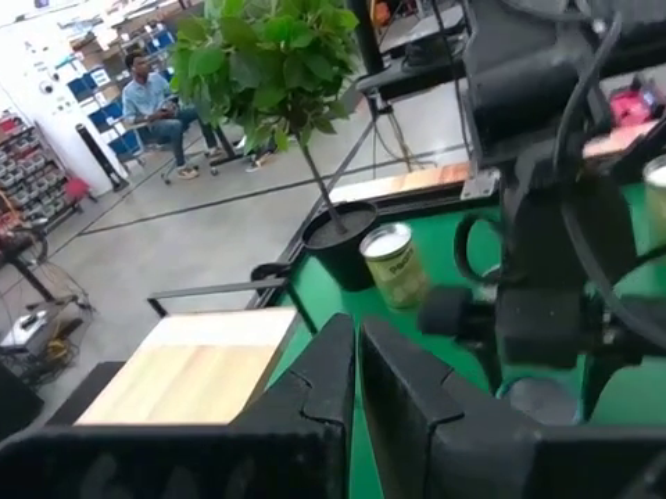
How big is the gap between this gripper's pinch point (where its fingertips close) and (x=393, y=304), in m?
0.500

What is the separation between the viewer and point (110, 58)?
5.182m

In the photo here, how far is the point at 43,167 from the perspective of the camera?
15.690 feet

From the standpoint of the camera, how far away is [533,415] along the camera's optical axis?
0.367 metres

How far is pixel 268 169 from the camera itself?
4.209m

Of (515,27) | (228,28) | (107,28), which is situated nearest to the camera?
(515,27)

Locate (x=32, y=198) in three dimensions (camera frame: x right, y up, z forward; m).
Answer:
(-3.224, 0.542, 4.662)

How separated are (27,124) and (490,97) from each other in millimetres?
5634

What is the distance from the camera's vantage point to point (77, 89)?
16.614 ft

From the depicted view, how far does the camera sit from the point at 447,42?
107.8cm

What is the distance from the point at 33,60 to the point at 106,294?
314.6 cm

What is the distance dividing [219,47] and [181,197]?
173.63 inches

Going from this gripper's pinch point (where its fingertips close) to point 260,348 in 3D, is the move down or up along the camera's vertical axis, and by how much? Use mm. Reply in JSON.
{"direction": "down", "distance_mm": 71}

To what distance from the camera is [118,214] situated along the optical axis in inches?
198.14

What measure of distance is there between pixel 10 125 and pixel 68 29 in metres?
1.318

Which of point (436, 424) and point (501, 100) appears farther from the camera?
point (501, 100)

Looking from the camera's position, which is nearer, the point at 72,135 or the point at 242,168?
the point at 242,168

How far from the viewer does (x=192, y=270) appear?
10.203 ft

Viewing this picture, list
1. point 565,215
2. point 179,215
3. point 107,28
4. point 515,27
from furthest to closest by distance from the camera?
point 107,28 > point 179,215 > point 515,27 > point 565,215

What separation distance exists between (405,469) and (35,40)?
6125 mm

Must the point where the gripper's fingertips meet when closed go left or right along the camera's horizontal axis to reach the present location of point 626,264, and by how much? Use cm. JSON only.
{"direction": "right", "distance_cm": 15.6}

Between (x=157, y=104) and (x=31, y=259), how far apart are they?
6.970ft

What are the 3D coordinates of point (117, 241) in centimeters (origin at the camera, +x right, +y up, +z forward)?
(-209.2, 7.3, 426.0)

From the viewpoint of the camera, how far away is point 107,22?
16.583 feet

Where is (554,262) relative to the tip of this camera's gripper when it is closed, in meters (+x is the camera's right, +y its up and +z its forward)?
(0.127, 0.012, 0.164)

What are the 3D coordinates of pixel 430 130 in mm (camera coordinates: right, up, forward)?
(693, 844, 3240)
